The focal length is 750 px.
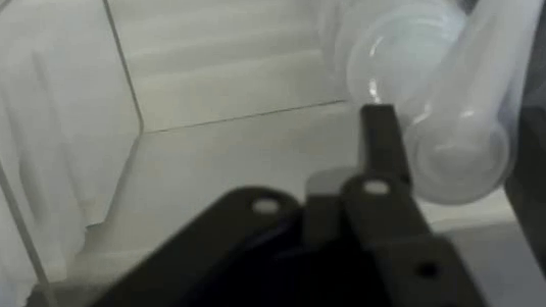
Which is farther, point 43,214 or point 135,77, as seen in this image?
point 135,77

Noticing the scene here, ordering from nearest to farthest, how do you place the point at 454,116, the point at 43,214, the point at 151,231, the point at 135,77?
the point at 454,116 → the point at 43,214 → the point at 151,231 → the point at 135,77

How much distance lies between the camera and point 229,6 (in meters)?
0.362

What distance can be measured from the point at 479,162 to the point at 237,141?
22.2cm

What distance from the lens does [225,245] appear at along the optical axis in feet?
0.378

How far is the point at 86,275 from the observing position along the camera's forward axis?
307 millimetres

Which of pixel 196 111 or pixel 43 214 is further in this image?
pixel 196 111

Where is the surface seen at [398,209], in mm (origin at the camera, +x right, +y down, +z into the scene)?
(21, 9, 123)

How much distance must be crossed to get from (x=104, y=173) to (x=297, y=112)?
10.6 centimetres

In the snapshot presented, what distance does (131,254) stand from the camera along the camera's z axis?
1.015 feet

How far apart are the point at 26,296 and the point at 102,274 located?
54 mm

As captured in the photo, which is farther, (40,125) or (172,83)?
(172,83)

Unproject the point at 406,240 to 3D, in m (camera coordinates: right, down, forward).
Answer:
(0.019, 0.013, 0.109)

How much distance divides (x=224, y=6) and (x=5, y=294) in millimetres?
174

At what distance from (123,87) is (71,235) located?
0.104 metres

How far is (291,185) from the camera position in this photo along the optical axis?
1.092 feet

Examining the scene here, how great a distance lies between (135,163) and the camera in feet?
1.211

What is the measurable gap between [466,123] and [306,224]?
0.051 meters

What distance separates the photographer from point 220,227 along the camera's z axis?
11.9 cm

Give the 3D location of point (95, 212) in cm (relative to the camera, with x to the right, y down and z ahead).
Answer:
(-7.3, 2.4, 31.7)

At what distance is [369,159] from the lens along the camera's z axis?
0.471ft

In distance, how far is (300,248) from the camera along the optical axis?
0.401 ft

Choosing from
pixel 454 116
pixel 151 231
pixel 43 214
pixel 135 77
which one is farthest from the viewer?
pixel 135 77
